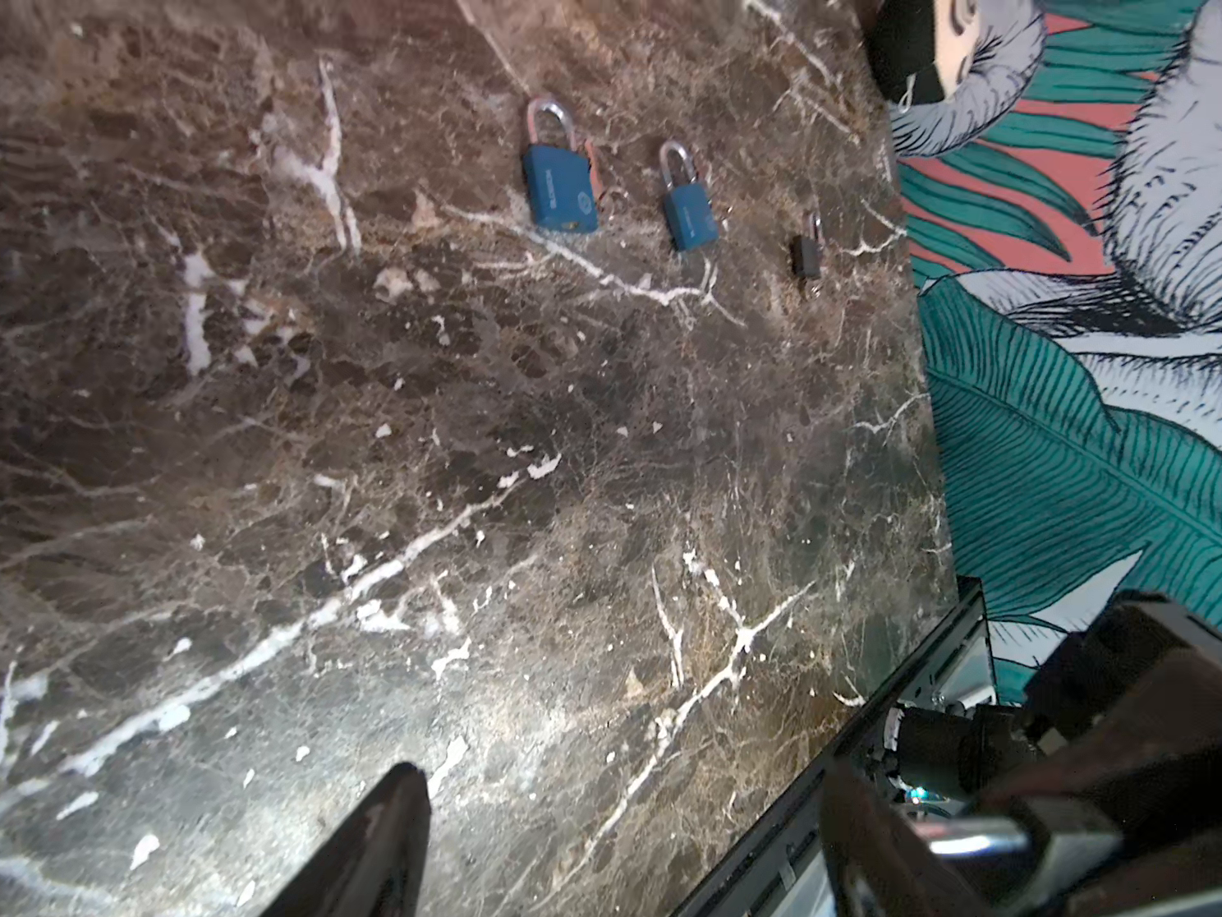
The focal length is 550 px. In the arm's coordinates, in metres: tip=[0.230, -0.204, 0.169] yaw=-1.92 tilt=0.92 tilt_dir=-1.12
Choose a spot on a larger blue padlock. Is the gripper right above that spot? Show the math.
Larger blue padlock: pixel (560, 191)
Where the gripper would land: (336, 670)
Error right in the picture ~ 0.086 m
Error up in the picture ~ 0.211 m
Picture right, in the arm's axes = (cos(yaw), sin(yaw)) = (cos(-1.92), sin(-1.92)) = (-0.342, -0.940)
Picture up, in the arm's axes = (-sin(yaw), cos(yaw)) = (0.940, -0.342)
Move = error right * picture right + error up * picture up = 0.086 * (-0.342, -0.940) + 0.211 * (0.940, -0.342) = (0.169, -0.153) m
New position = tip + move = (0.230, -0.204) + (0.169, -0.153) = (0.399, -0.357) m
Length of the move = sqrt(0.169**2 + (-0.153)**2) = 0.228 m
Lined up (within 0.02 m)? 0.228 >= 0.02, so no
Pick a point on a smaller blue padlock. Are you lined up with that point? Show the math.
Smaller blue padlock: pixel (690, 210)
Where the gripper would land: (336, 670)
Error right in the picture ~ 0.186 m
Error up in the picture ~ 0.243 m
Picture right, in the arm's axes = (cos(yaw), sin(yaw)) = (cos(-1.92), sin(-1.92)) = (-0.342, -0.940)
Picture up, in the arm's axes = (-sin(yaw), cos(yaw)) = (0.940, -0.342)
Move = error right * picture right + error up * picture up = 0.186 * (-0.342, -0.940) + 0.243 * (0.940, -0.342) = (0.165, -0.258) m
New position = tip + move = (0.230, -0.204) + (0.165, -0.258) = (0.395, -0.462) m
Length of the move = sqrt(0.165**2 + (-0.258)**2) = 0.306 m
Lined up (within 0.02 m)? 0.306 >= 0.02, so no
